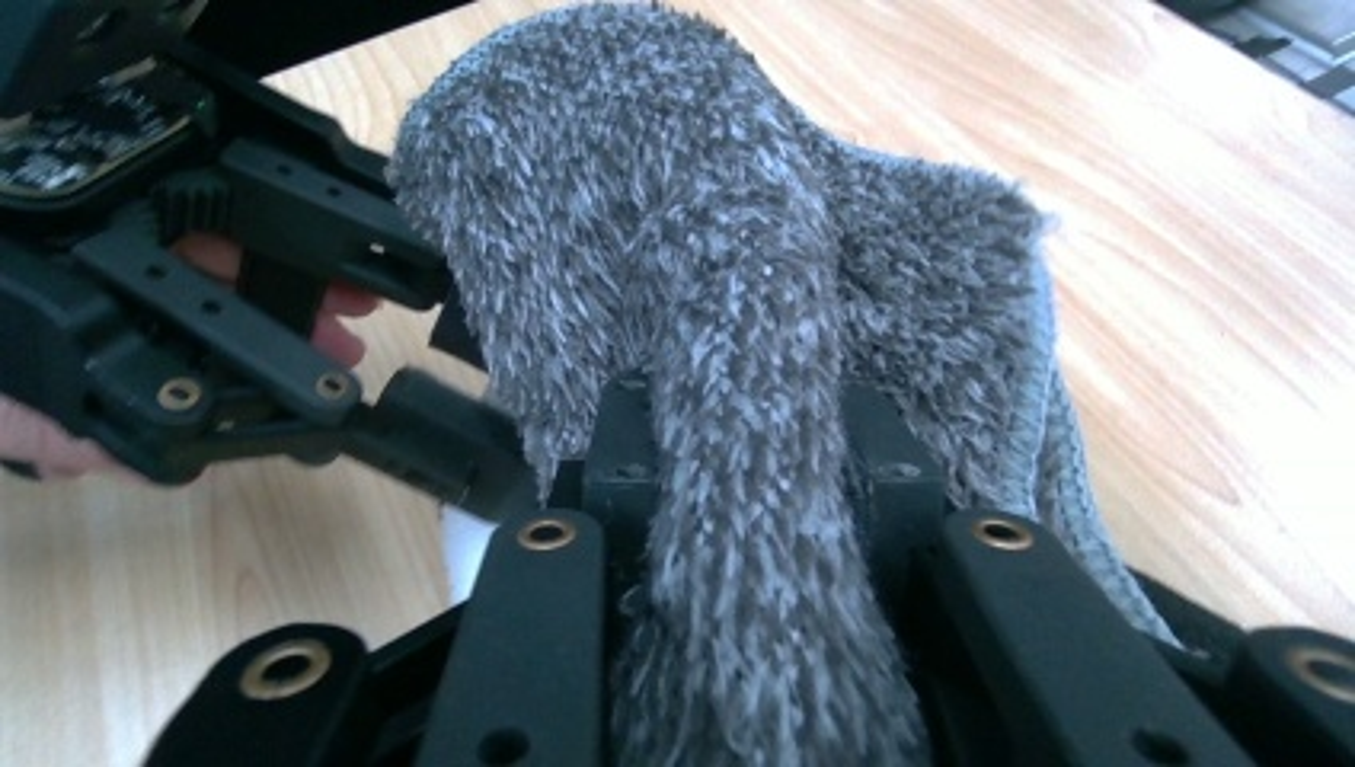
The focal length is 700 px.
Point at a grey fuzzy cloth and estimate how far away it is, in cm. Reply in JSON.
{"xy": [688, 244], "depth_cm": 9.5}
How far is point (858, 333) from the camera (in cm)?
11.3
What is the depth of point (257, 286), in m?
0.157
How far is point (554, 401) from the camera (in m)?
0.102
